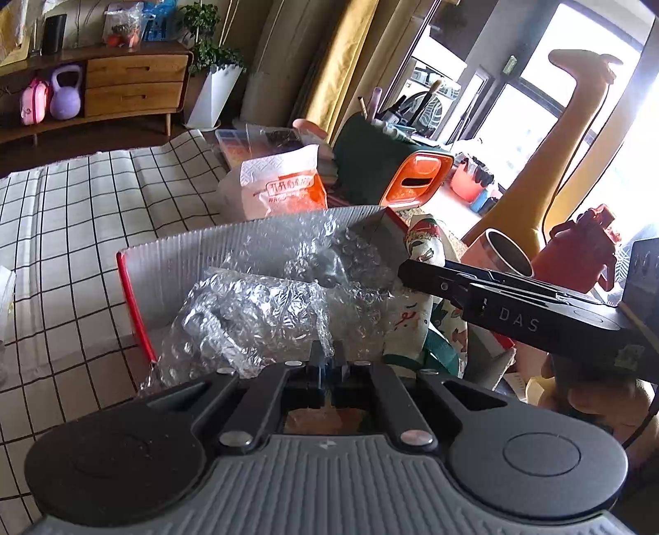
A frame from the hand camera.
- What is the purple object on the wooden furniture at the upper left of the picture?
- It is a purple kettlebell.
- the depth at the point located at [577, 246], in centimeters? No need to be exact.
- approx. 32 cm
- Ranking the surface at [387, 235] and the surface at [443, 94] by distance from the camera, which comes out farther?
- the surface at [443, 94]
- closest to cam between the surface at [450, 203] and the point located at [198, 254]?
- the point located at [198, 254]
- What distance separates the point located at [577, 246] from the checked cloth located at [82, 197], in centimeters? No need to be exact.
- approx. 68 cm
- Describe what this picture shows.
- A black gripper is held over an open box containing bubble wrap, in a cluttered room with a giraffe figure, a plant and wooden furniture in the background.
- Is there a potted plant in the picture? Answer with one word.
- Yes
